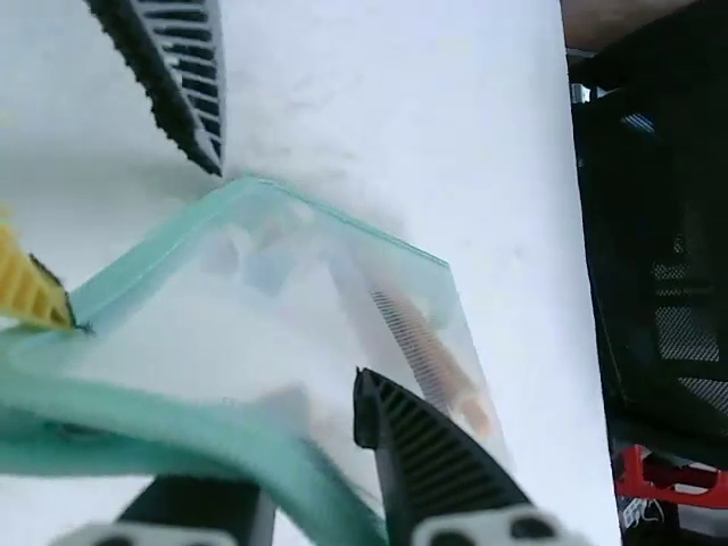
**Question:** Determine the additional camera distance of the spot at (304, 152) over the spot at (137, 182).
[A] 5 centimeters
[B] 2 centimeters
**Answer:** [A] 5 centimeters

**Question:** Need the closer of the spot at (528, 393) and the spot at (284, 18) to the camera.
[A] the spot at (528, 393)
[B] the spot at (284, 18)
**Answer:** [B] the spot at (284, 18)

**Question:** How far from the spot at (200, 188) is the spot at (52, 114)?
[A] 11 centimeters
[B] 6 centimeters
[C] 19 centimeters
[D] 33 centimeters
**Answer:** [B] 6 centimeters

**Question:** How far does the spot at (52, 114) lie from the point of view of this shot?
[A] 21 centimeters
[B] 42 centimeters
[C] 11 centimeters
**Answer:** [A] 21 centimeters

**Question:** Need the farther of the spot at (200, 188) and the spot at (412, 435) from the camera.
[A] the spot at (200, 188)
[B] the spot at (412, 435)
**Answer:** [A] the spot at (200, 188)

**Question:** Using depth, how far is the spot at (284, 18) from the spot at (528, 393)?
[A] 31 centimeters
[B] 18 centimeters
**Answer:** [A] 31 centimeters

